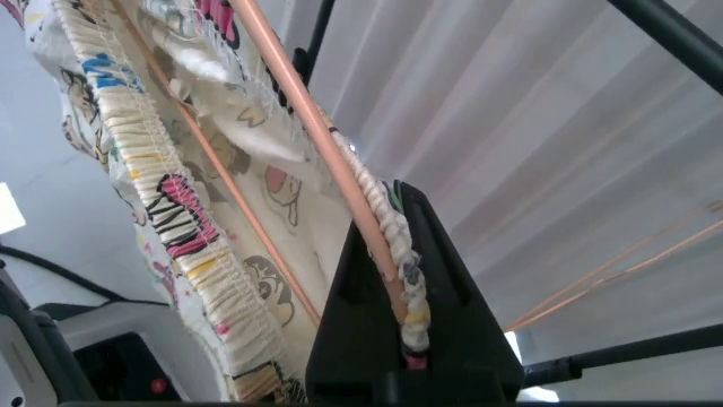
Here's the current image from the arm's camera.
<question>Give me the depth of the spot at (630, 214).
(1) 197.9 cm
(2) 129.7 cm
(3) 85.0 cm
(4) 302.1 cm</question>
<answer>3</answer>
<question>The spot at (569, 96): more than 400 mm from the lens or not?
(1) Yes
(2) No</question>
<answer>1</answer>
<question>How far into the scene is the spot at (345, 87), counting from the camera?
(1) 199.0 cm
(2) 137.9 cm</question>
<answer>2</answer>
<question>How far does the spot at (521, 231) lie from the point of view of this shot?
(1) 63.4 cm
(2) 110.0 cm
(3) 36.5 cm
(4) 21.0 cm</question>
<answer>2</answer>
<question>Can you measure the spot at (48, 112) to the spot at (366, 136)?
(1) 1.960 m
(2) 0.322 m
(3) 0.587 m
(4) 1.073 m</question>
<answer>4</answer>
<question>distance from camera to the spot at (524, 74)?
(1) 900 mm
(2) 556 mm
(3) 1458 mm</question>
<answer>1</answer>
